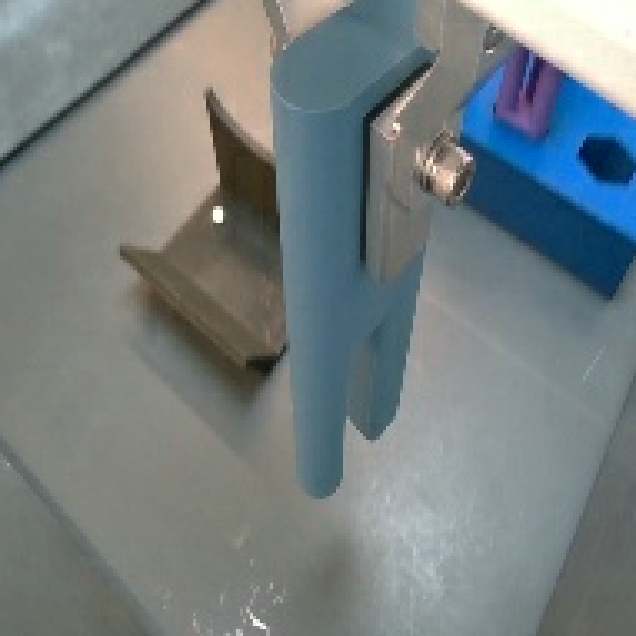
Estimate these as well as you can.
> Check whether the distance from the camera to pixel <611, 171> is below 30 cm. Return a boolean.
false
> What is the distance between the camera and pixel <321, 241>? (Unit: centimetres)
12.5
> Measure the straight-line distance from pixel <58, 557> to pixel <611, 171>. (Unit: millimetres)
436
